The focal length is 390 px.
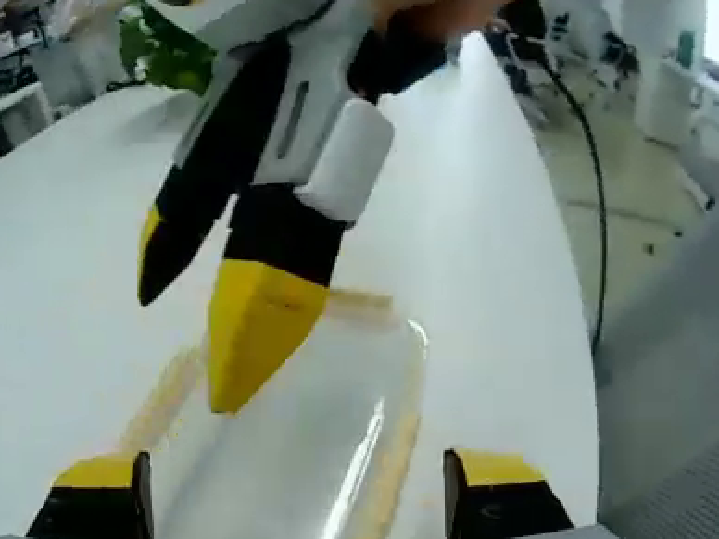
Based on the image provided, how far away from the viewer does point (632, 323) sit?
0.866ft

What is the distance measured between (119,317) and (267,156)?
25.7 cm

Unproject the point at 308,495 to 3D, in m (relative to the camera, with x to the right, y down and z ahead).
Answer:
(-0.024, 0.123, 0.189)

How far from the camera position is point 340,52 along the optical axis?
9.8cm

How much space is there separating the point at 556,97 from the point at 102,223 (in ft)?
13.241

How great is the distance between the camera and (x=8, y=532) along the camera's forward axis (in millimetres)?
130

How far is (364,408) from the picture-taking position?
0.232 metres

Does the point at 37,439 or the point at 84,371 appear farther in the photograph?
the point at 84,371

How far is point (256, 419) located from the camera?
8.80 inches

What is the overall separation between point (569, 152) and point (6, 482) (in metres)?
3.047

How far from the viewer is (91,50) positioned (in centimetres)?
100.2

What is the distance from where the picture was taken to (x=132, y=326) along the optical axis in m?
0.276

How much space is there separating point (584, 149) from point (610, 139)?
53.8cm

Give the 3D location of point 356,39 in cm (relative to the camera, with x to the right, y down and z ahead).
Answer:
(0.1, -6.6, 10.0)

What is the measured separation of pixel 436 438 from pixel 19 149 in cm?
113.7

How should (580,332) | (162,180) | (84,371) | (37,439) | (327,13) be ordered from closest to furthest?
1. (327,13)
2. (37,439)
3. (84,371)
4. (580,332)
5. (162,180)

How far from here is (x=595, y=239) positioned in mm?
1714

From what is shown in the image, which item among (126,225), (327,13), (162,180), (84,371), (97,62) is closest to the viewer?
(327,13)

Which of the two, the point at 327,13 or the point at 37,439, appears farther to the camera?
the point at 37,439

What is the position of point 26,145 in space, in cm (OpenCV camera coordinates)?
(-85.2, -33.6, 71.6)

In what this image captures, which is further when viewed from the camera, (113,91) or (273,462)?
(113,91)

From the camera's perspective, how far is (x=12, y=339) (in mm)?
254

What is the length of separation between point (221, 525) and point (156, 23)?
713 millimetres
